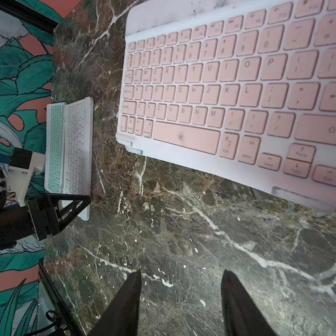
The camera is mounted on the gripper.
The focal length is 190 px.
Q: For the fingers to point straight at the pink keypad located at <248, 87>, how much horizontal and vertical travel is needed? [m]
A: right by 0.046 m, then up by 0.079 m
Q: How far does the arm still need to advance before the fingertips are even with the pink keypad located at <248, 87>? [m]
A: about 0.079 m
